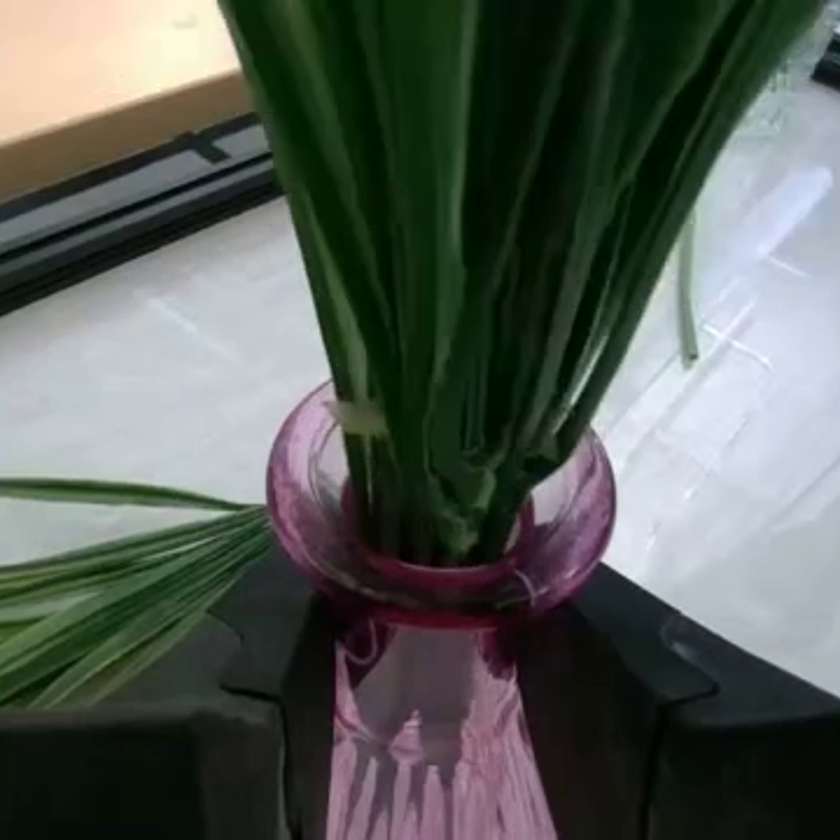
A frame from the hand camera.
### How far am I from the pink vase at 432,757, measured at the fingertips? In centimeters, please. Tell me briefly.
From the end effector fingertips to the pink vase at 432,757 it is 2.7 centimetres.

